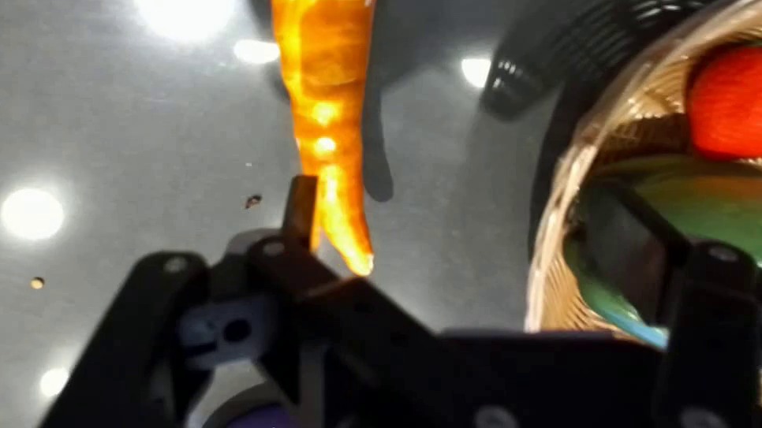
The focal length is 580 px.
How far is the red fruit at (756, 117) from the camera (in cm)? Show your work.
Actual span ≈ 4.4 cm
Opposite edges: (756, 44), (756, 158)
Apparent span = 158 - 44 = 114 px
Depth = focal length * actual span / apparent span = 580 * 4.4 / 114 = 22.4 cm
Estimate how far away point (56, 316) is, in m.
0.308
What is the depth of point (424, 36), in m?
0.253
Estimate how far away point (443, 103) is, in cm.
26.7
